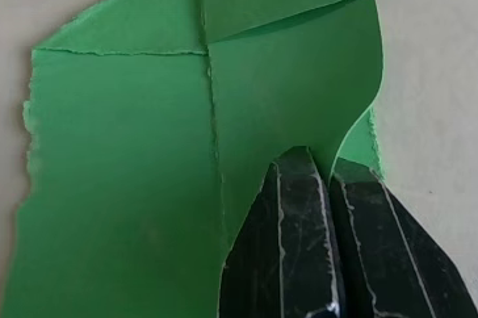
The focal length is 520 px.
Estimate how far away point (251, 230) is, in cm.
7.4
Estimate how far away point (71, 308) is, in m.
0.094
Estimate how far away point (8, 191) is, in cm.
10.0
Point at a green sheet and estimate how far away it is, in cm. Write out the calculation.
Pixel: (237, 55)
Edges: (25, 112), (377, 154)
Apparent size = sqrt((377 - 25)^2 + (154 - 112)^2) = 354 px
True size: about 7.5 cm
Distance = focal length * true size / apparent size = 520 * 7.5 / 354 = 11.0 cm
